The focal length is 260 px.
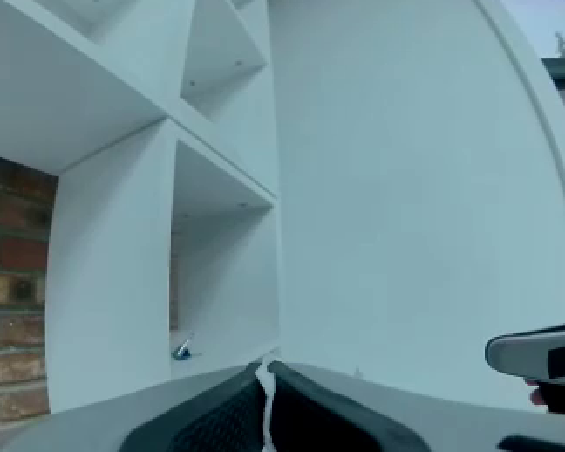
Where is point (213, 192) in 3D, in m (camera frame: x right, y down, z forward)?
(-0.103, -0.050, 0.384)

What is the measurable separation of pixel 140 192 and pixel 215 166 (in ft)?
0.351

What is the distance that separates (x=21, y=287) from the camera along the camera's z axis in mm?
275

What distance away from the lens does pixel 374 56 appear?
31.80 inches

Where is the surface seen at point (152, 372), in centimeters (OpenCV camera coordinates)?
(-10.3, 11.9, 18.0)

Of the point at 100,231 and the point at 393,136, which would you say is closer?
the point at 100,231

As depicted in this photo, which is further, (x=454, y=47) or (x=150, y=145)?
(x=454, y=47)

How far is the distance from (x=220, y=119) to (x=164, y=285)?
45.1 cm

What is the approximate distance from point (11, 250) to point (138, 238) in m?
0.274

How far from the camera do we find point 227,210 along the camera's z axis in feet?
1.537

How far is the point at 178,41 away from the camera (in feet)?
0.801

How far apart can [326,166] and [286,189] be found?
0.142 m

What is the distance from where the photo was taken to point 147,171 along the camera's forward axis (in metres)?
0.220

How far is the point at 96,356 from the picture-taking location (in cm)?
20.3

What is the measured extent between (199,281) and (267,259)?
0.149 m

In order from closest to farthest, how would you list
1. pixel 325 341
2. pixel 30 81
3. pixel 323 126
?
1. pixel 30 81
2. pixel 325 341
3. pixel 323 126

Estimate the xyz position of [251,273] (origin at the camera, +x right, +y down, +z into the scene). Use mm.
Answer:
(-52, 82, 450)

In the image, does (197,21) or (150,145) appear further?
(197,21)

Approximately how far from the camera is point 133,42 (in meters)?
0.266

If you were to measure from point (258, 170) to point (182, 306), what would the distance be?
12.13 inches

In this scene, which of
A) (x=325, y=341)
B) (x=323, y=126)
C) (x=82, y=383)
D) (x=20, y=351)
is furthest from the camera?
(x=323, y=126)

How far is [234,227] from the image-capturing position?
18.84 inches

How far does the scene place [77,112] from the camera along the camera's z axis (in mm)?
196
